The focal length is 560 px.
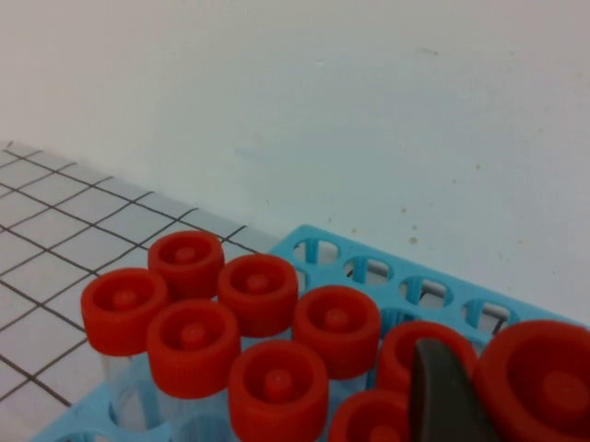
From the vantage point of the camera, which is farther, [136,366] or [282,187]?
[282,187]

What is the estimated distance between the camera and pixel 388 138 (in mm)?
329

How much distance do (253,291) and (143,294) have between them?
1.58 inches

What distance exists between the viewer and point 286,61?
0.345 m

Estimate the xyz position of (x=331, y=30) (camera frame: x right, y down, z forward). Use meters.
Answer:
(0.025, -0.112, 0.320)

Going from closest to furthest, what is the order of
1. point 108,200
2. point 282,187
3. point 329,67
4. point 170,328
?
point 170,328 < point 329,67 < point 282,187 < point 108,200

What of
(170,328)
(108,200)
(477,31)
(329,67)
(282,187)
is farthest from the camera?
(108,200)

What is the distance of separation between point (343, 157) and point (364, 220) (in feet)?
0.145

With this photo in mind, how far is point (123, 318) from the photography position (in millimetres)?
185

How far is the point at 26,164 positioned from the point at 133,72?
184 mm

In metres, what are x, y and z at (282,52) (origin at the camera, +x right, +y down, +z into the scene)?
(-0.003, -0.107, 0.344)

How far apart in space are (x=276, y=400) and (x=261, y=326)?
3.7 centimetres

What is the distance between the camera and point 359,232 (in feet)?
1.217

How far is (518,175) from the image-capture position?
29.6cm

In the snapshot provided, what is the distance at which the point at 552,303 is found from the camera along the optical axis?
0.316 metres

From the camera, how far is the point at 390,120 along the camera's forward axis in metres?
0.323

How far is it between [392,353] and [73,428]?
125mm

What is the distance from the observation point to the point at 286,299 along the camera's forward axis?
197mm

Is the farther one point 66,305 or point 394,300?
point 66,305

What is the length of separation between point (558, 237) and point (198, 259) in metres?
0.195

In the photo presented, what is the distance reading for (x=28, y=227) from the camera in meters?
0.451

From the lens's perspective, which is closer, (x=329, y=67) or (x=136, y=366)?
(x=136, y=366)

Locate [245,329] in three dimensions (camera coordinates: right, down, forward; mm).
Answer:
(-15, 36, 194)
